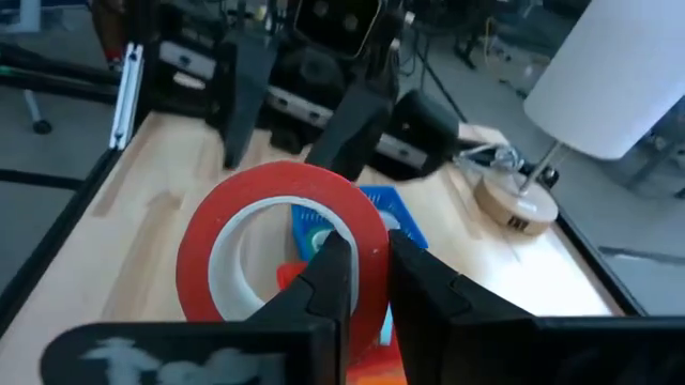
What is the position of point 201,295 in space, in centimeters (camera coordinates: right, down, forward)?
(-4.2, 3.1, 10.4)

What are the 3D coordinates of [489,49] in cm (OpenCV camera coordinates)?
(207.2, -197.6, 481.9)

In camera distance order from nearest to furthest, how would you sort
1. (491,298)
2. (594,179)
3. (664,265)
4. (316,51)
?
(491,298)
(316,51)
(664,265)
(594,179)

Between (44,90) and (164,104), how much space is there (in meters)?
0.18

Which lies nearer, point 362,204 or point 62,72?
point 362,204

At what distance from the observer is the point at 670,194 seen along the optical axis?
2974 millimetres

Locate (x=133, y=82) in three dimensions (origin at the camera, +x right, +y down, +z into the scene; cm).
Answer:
(-30.0, -15.8, 50.1)

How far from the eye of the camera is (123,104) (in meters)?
0.50

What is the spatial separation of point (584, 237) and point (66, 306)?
28.74 inches

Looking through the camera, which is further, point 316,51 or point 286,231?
point 286,231

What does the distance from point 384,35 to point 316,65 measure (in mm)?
41

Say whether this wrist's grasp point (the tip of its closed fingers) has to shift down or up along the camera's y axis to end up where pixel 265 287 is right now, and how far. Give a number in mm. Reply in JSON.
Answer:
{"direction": "down", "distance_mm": 87}

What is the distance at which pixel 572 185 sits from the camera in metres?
2.65

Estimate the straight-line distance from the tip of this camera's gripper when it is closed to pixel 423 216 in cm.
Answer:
45.7

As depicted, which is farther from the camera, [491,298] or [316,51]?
[316,51]

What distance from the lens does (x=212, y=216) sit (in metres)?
0.10

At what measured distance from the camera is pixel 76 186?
16.49 inches

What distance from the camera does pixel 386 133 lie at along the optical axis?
0.22 meters

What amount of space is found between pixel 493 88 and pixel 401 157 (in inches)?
169.44

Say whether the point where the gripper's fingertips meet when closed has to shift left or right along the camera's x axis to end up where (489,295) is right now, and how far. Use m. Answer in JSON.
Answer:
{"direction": "right", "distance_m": 0.017}

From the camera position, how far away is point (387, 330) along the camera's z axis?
0.35 metres

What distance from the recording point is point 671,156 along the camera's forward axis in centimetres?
286.3

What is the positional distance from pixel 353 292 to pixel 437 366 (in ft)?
0.12

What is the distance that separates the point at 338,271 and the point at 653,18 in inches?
20.36

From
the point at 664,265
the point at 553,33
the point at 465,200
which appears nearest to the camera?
the point at 465,200

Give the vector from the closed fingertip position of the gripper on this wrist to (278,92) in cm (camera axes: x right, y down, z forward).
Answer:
(-4.7, -7.8, 9.9)

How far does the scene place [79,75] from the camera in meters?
0.56
